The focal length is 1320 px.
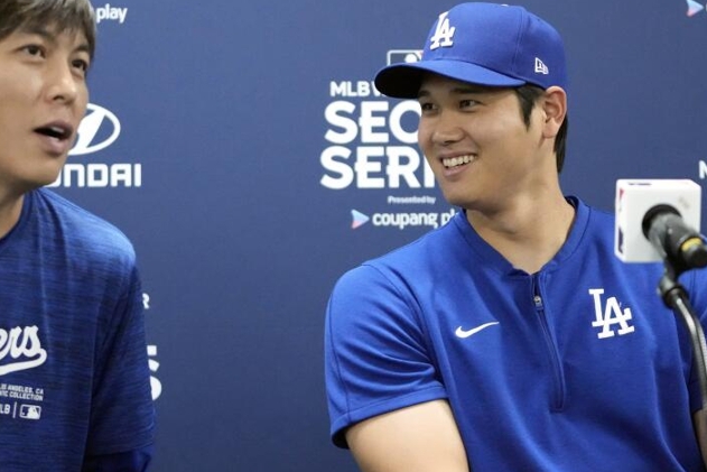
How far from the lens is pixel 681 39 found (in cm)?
290

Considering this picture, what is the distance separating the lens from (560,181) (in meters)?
2.87

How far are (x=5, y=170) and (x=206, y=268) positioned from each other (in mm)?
1157

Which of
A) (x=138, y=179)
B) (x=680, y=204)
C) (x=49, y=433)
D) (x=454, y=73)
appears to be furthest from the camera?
(x=138, y=179)

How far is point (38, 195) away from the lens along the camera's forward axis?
1.80 metres

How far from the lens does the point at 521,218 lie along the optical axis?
6.73 ft

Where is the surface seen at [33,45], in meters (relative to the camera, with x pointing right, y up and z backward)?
(-0.41, 0.24, -1.66)

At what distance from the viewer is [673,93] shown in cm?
289

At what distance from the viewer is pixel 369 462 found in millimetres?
1900

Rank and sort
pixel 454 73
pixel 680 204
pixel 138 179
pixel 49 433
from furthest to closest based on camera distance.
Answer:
pixel 138 179 → pixel 454 73 → pixel 49 433 → pixel 680 204

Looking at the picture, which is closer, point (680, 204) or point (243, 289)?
point (680, 204)

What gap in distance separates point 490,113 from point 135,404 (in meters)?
0.71

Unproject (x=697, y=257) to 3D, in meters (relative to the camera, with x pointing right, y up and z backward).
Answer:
(0.34, -0.02, -1.32)

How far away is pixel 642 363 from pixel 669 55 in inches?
45.3

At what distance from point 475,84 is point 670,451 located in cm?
62

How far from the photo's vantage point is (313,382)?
2.79 metres

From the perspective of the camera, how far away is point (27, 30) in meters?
1.66

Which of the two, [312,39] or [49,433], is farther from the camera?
[312,39]

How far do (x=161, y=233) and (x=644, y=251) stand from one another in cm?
153

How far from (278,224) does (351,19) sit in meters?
0.47

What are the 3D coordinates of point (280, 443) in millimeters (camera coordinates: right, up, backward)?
(-154, -436, -2778)

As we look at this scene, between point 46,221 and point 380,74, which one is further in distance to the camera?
point 380,74

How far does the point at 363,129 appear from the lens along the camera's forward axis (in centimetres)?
282
